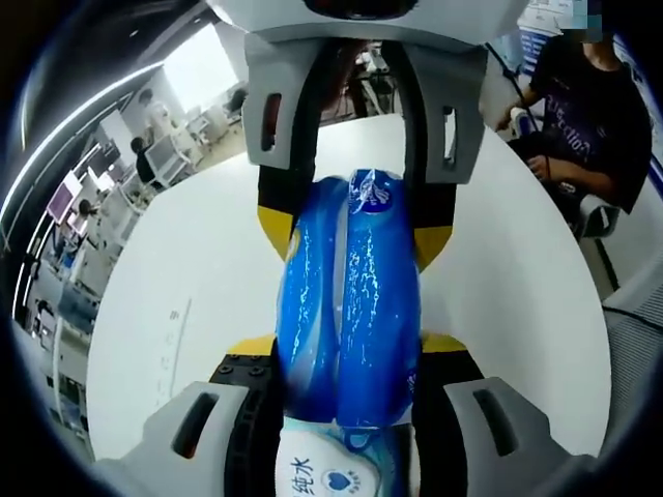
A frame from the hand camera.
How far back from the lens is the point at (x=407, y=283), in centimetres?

8.9 centimetres

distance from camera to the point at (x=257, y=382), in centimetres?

6.1 centimetres

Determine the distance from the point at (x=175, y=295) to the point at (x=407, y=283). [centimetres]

37.5 centimetres

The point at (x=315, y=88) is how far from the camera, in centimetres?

7.5 centimetres

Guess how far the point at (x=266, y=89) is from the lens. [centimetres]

7.1 centimetres

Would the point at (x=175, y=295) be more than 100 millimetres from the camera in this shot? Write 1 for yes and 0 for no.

1

